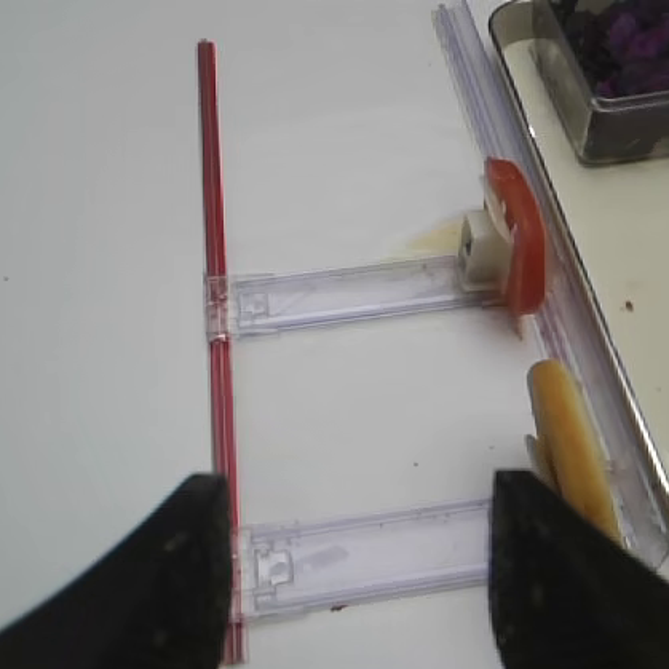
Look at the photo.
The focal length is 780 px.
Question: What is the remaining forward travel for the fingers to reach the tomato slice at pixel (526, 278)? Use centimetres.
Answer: 24.4

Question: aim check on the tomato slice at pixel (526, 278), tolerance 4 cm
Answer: no

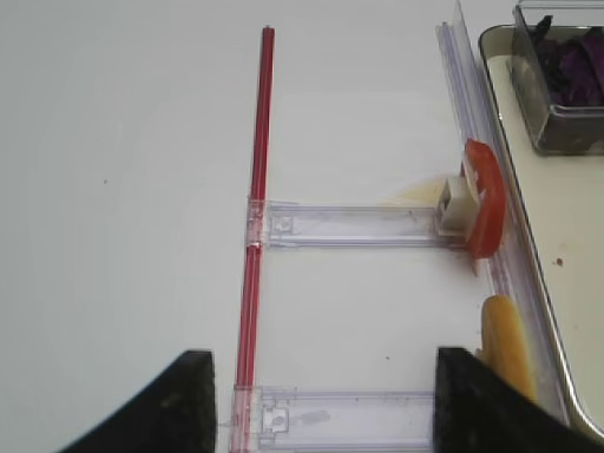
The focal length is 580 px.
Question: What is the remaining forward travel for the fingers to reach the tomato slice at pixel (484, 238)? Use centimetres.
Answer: 23.6

